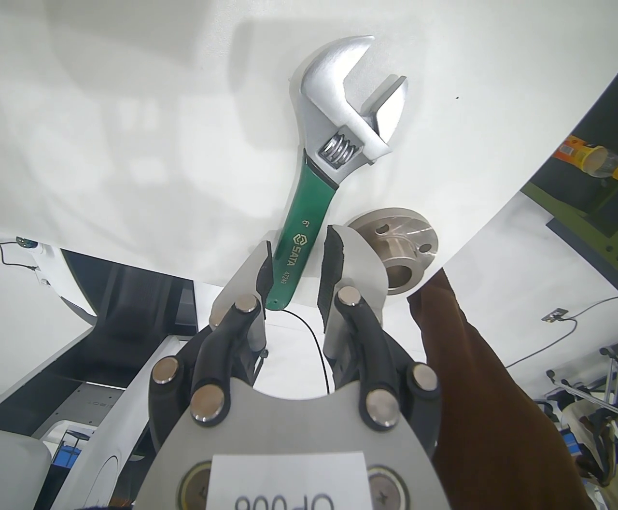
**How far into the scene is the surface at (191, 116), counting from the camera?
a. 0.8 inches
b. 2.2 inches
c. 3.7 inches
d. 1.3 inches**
c

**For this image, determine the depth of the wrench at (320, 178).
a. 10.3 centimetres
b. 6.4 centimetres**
a

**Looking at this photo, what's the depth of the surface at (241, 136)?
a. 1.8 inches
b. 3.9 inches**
b

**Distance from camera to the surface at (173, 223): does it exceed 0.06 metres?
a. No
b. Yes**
b

